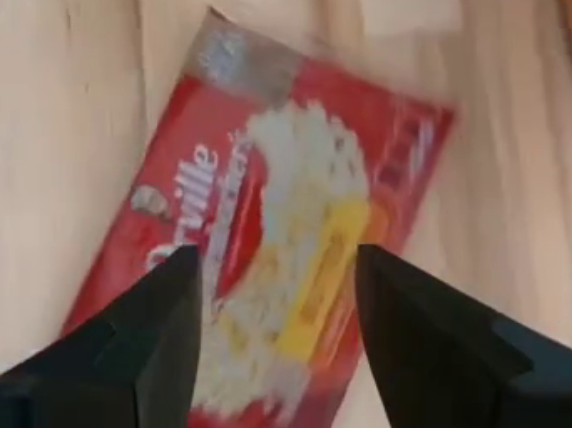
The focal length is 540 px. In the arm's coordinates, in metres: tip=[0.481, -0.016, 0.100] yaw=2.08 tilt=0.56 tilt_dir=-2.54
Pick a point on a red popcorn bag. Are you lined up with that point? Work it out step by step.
Red popcorn bag: at (291, 159)
Spot straight below the gripper: (277, 272)
Error right in the image ~ 0.006 m
Error up in the image ~ 0.041 m
Image right, in the arm's axes = (cos(yaw), sin(yaw)) = (cos(2.08), sin(2.08)) = (-0.487, 0.873)
Image up, in the arm's axes = (-sin(yaw), cos(yaw)) = (-0.873, -0.487)
Move = error right * image right + error up * image up = 0.006 * (-0.487, 0.873) + 0.041 * (-0.873, -0.487) = (-0.039, -0.015) m
New position = tip + move = (0.481, -0.016) + (-0.039, -0.015) = (0.442, -0.031) m
Length of the move = sqrt((-0.039)**2 + (-0.015)**2) = 0.042 m
Lined up (within 0.02 m)? 0.042 >= 0.02, so no
